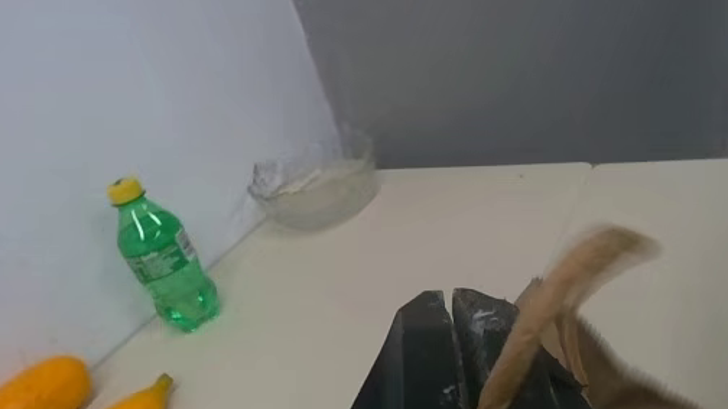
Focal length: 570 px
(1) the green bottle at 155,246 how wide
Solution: Close to 2.4 in.
